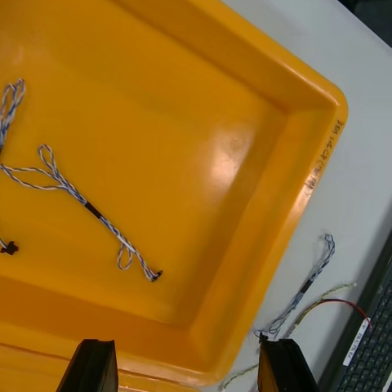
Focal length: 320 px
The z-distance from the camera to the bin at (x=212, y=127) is 33.1 cm.
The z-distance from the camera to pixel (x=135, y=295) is 33.1 cm.
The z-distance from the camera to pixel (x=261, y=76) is 31.0 cm.
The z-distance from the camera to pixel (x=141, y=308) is 33.6 cm.
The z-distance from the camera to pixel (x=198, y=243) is 34.7 cm.
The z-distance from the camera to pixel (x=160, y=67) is 30.3 cm.
